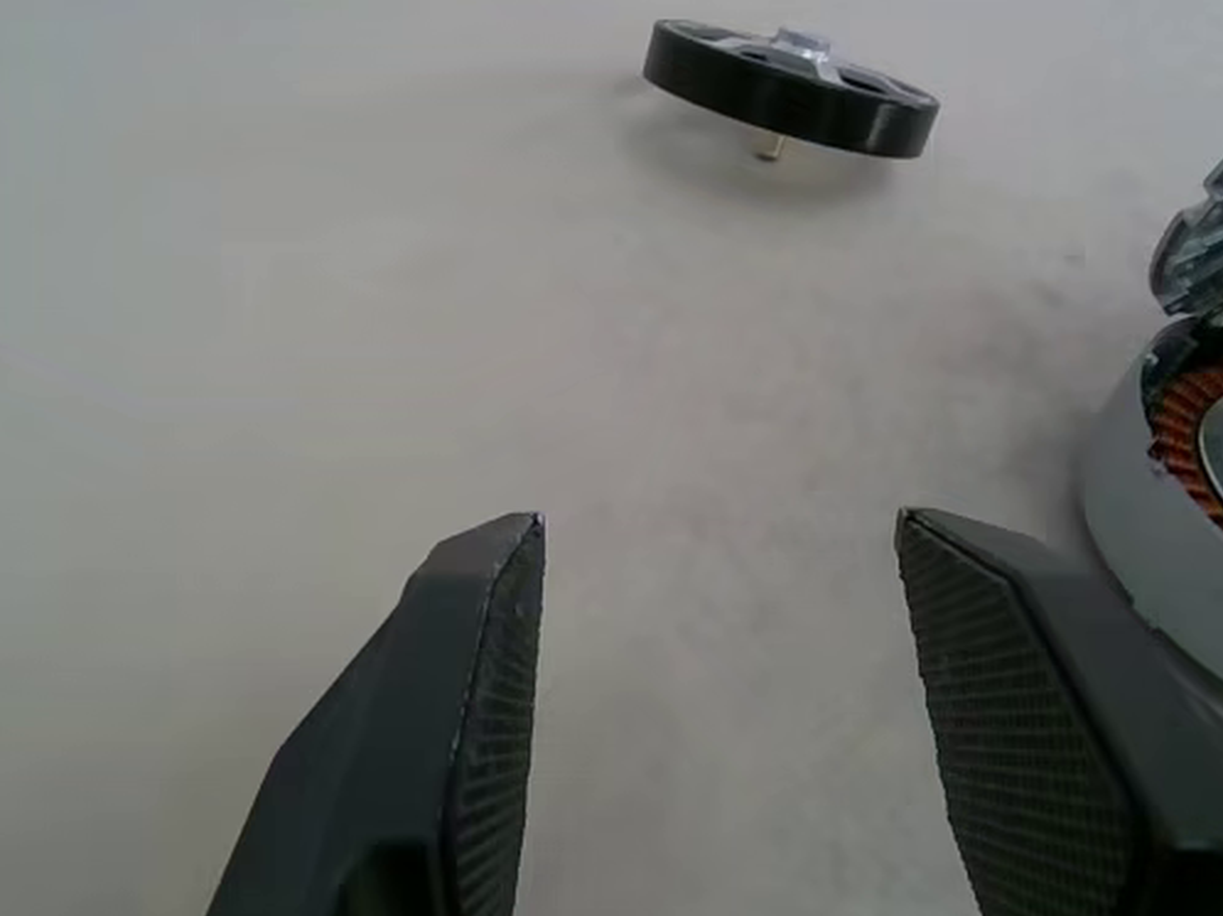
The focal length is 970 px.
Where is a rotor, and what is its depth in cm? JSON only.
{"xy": [792, 84], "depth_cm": 23.4}
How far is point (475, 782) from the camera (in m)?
0.066
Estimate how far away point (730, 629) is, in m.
0.160
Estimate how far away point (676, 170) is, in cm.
26.7
